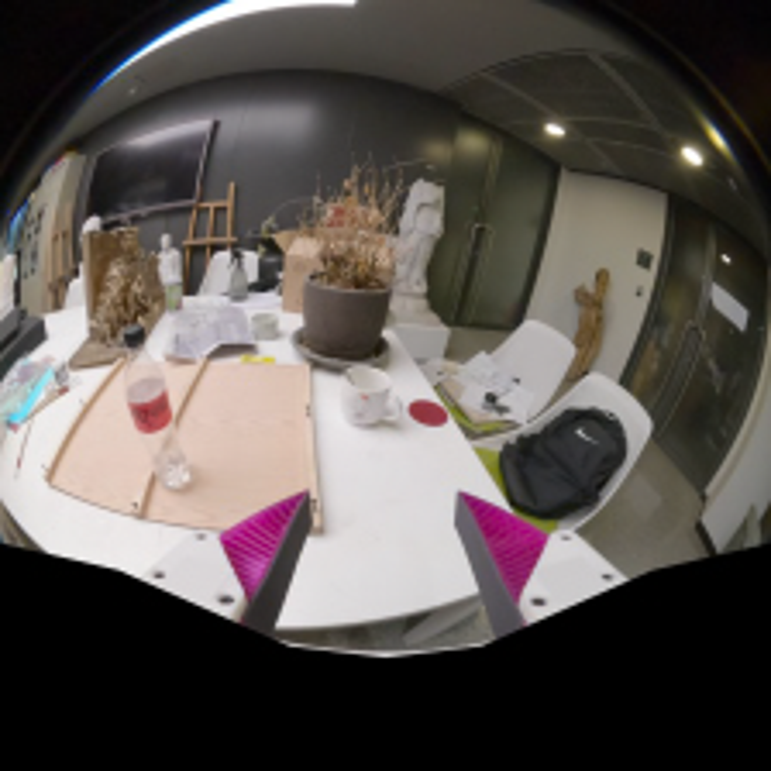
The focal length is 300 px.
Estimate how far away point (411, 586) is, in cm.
31.5
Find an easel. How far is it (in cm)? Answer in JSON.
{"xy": [211, 239], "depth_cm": 200.3}
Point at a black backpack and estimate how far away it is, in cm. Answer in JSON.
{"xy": [559, 469], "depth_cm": 79.6}
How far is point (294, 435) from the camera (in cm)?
51.1
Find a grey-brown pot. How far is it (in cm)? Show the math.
Position in the image: (339, 321)
Edges: (303, 313), (381, 327)
Apparent size = √((381 − 303)² + (327 − 313)²) = 79 px
Physical size ≈ 19.5 cm
Depth = focal length × physical size / apparent size = 300 × 19.5 / 79 = 74.1 cm
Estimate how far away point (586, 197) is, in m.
2.543
